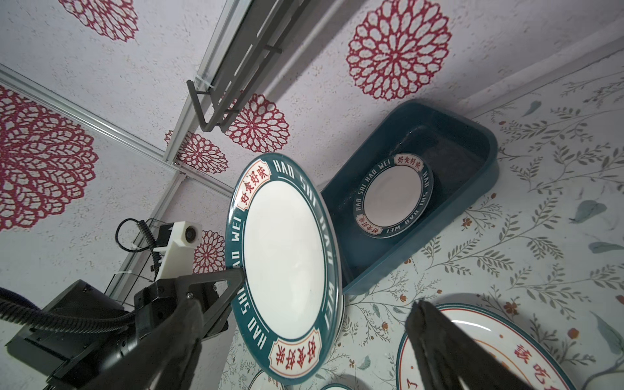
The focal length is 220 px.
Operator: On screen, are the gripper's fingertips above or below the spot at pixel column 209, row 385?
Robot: above
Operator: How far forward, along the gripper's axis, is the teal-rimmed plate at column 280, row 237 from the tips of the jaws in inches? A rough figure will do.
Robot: 4 inches
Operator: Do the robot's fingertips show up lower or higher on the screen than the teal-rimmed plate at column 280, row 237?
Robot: lower
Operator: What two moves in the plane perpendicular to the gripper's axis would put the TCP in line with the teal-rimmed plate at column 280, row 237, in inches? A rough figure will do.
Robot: left: 1 inch and down: 2 inches
